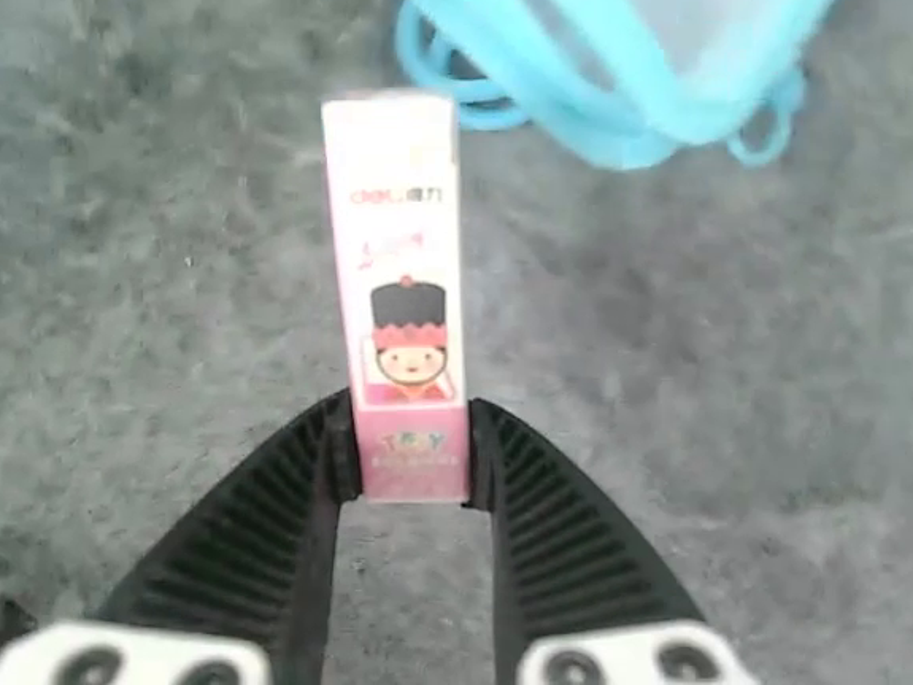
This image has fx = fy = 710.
The pink eraser at x=389, y=140 measures 1.9 cm across.
The longest visible dimension of the pink eraser at x=389, y=140 is 6.9 cm.
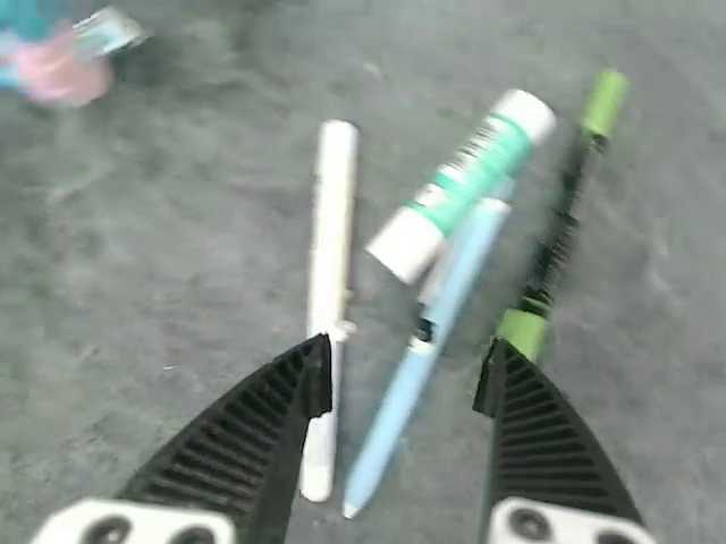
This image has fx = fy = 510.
The green-and-white glue stick at x=520, y=119 measures 1.9 cm across.
The longest visible dimension of the green-and-white glue stick at x=520, y=119 is 8.2 cm.
